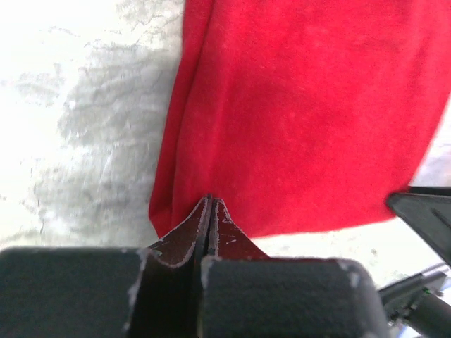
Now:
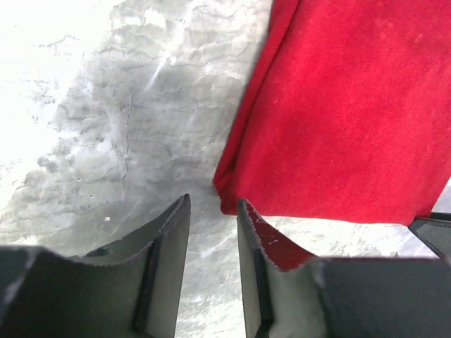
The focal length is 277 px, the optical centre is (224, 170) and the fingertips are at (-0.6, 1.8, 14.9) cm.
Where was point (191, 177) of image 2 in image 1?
[121, 217]
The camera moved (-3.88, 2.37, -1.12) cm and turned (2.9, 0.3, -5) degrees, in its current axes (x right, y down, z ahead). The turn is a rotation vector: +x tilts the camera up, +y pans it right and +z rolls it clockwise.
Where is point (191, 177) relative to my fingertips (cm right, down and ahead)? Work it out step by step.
Match in image 1: (121, 217)
Lens distortion: small
Without the rotation = (121, 217) rotated by (-2.9, -0.3, 5) degrees = (114, 222)
Disparity in x = 114 - 191 = -77 px
Pixels from centre = 114 - 224 = -110 px
Depth = (focal length * move right - pixels from centre * move ahead) / disparity = (277 * (-3.88) - (-110) * (-1.12)) / (-77) = (-1074.76 - 123.2) / (-77) = -1197.96 / (-77) = 15.6 cm
Right of the camera = (x - centre x) * depth / focal length = (191 - 224) * 15.6 / 277 = -1.9 cm
Down from the camera = (y - centre y) * depth / focal length = (177 - 170) * 15.6 / 277 = 0.4 cm
From the fingertips = (right, down, depth) - fingertips = (-1.9, 0.4, 15.6) - (-0.6, 1.8, 14.9) = (-1.3, -1.4, 0.7) cm
Would closing now pinch that exact spot? maybe
